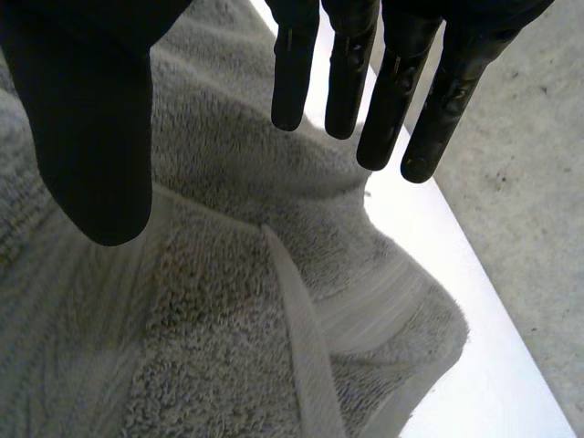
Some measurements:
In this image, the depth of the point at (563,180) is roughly 42.9 centimetres.
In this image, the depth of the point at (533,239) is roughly 44.9 centimetres.
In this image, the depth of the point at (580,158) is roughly 41.7 centimetres.
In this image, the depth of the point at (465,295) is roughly 39.9 centimetres.
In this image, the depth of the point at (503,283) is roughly 47.0 centimetres.
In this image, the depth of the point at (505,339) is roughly 41.8 centimetres.
